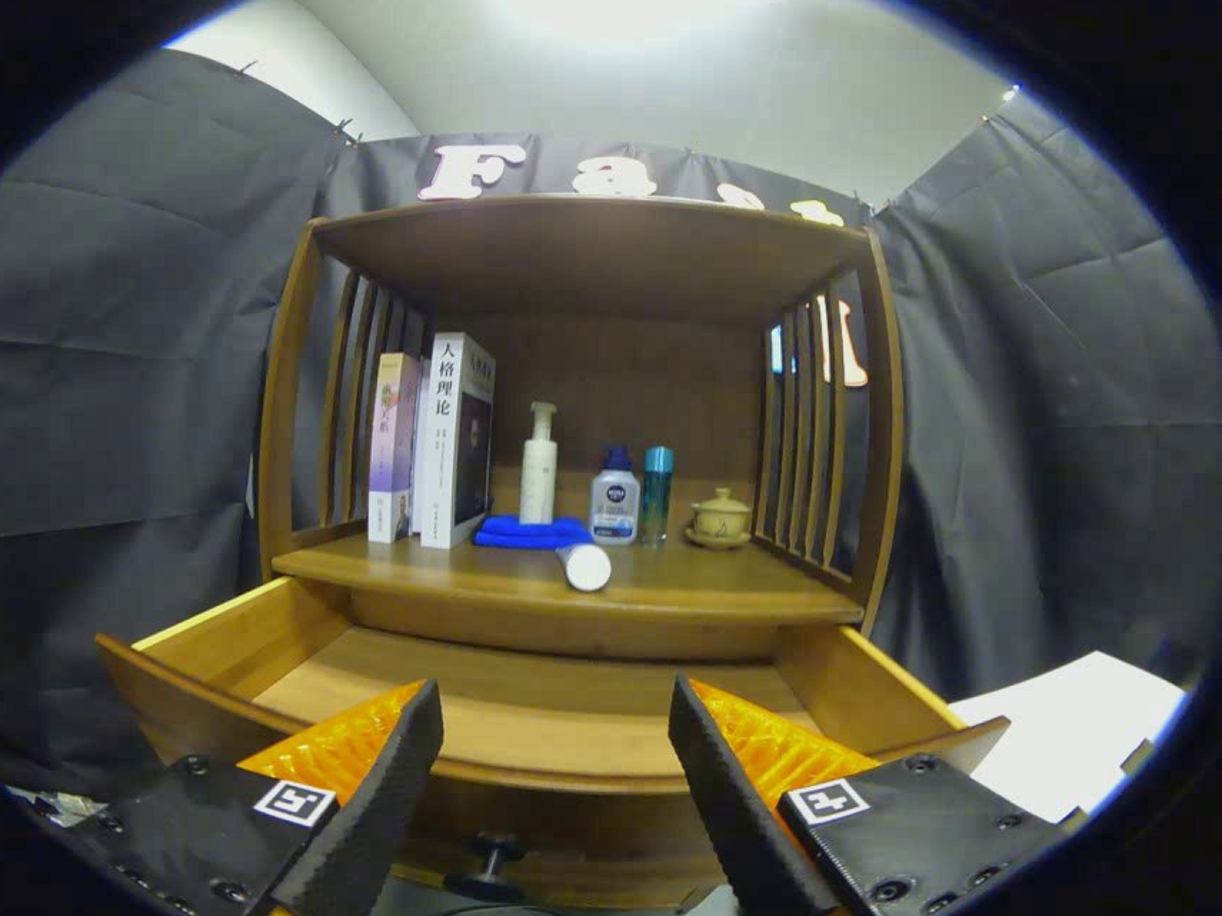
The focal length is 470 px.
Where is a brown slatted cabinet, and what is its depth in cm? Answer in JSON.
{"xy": [582, 400], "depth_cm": 67.9}
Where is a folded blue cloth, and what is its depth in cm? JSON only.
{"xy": [532, 533], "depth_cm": 53.2}
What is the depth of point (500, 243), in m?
0.424
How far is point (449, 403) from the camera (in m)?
0.489
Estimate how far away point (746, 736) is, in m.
0.101
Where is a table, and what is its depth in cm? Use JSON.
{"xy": [723, 580], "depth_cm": 42.5}
